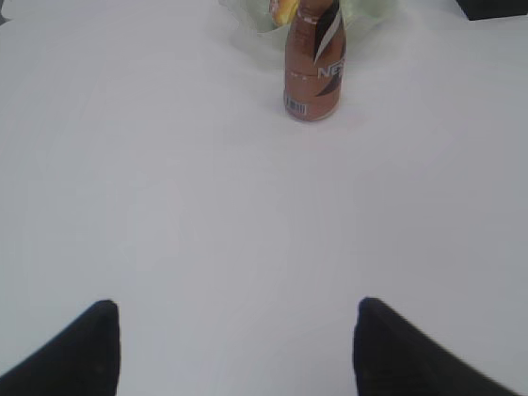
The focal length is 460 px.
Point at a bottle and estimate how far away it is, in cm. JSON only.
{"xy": [315, 47], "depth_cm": 41.1}
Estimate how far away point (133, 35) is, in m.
0.60
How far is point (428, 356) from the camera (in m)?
0.09
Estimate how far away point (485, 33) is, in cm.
54.2
